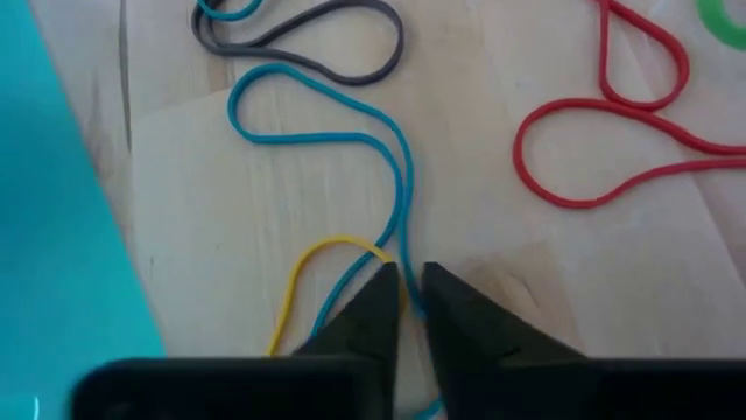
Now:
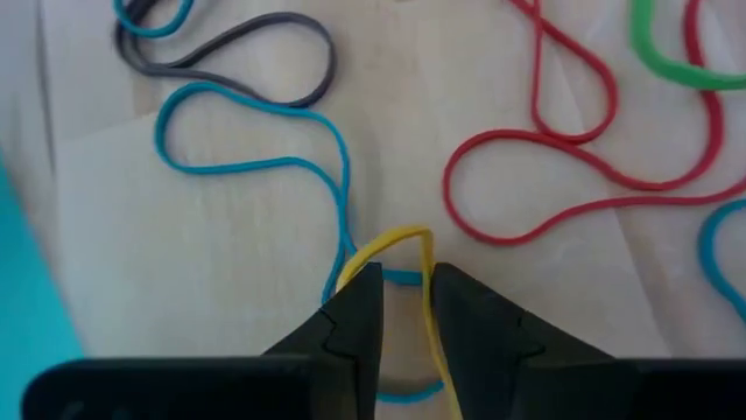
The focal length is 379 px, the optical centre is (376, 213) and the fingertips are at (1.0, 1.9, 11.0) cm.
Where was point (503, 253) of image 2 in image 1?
[577, 215]
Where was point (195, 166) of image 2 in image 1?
[265, 134]
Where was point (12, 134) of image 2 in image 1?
[92, 109]
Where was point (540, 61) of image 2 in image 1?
[607, 34]
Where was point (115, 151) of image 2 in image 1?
[189, 123]
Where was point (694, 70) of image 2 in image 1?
out of view
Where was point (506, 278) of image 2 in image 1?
[580, 241]
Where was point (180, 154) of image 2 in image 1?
[251, 124]
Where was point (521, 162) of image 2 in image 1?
[591, 129]
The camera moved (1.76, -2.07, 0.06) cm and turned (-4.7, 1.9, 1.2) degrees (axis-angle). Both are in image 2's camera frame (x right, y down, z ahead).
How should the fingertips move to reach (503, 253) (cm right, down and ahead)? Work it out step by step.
In image 1: (577, 215)
Lens distortion: small
Without the rotation = (577, 215) rotated by (4.7, -1.9, -1.2) degrees = (561, 180)
Disparity in y = 180 − 253 = -73 px
Pixels from centre = 180 − 213 = -33 px
Depth = (focal length × move down − pixels from centre × move ahead) ÷ disparity = (379 × (-2.07) − (-33) × 0.06) ÷ (-73) = (-784.53 − (-1.98)) ÷ (-73) = -782.55 ÷ (-73) = 10.7 cm
Right of the camera = (x − centre x) × depth ÷ focal length = (503 − 376) × 10.7 ÷ 379 = 3.6 cm
Down from the camera = (y − centre y) × depth ÷ focal length = (253 − 213) × 10.7 ÷ 379 = 1.1 cm
From the fingertips = (right, down, depth) − fingertips = (3.6, 1.1, 10.7) − (1.0, 1.9, 11.0) = (2.6, -0.8, -0.3) cm
Is that point where the fingertips would close? maybe
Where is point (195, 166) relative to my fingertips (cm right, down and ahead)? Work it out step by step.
In image 1: (265, 134)
Lens distortion: small
Without the rotation = (265, 134) rotated by (4.7, -1.9, -1.2) degrees = (247, 102)
Disparity in y = 102 − 166 = -64 px
Pixels from centre = 102 − 213 = -111 px
Depth = (focal length × move down − pixels from centre × move ahead) ÷ disparity = (379 × (-2.07) − (-111) × 0.06) ÷ (-64) = (-784.53 − (-6.66)) ÷ (-64) = -777.87 ÷ (-64) = 12.2 cm
Right of the camera = (x − centre x) × depth ÷ focal length = (195 − 376) × 12.2 ÷ 379 = -5.8 cm
Down from the camera = (y − centre y) × depth ÷ focal length = (166 − 213) × 12.2 ÷ 379 = -1.5 cm
From the fingertips = (right, down, depth) − fingertips = (-5.8, -1.5, 12.2) − (1.0, 1.9, 11.0) = (-6.8, -3.4, 1.2) cm
Is that point where the fingertips would close? no
